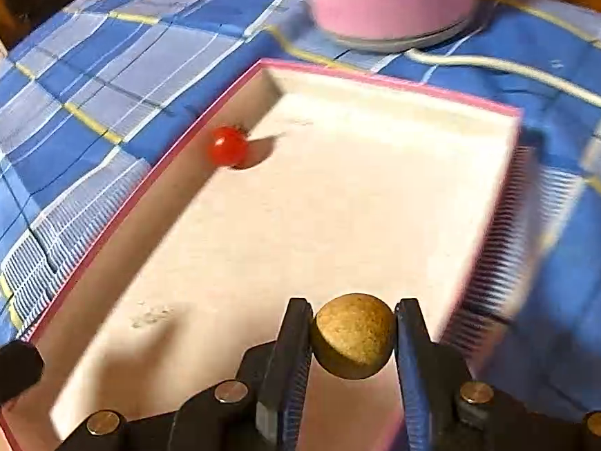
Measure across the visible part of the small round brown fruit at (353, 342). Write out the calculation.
Real size ≈ 2.4 cm
Edges: (353, 293), (353, 380)
Size in pixels = 380 - 293 = 87 px
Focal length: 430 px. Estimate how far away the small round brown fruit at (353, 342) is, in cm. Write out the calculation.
Depth = focal length * real size / size in pixels = 430 * 2.4 / 87 = 11.9 cm
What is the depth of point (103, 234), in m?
0.216
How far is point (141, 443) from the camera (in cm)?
6.5
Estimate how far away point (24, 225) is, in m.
0.277
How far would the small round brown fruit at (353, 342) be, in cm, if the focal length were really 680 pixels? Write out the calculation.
Depth = focal length * real size / size in pixels = 680 * 2.4 / 87 = 18.8 cm
